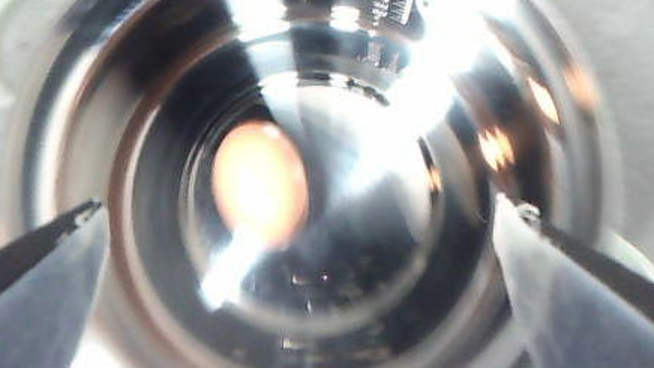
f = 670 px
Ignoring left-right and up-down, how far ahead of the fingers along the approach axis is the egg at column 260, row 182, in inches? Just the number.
7.7
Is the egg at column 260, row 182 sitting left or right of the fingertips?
left
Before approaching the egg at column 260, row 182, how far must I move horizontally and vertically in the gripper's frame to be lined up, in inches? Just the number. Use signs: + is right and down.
-1.1, 3.8
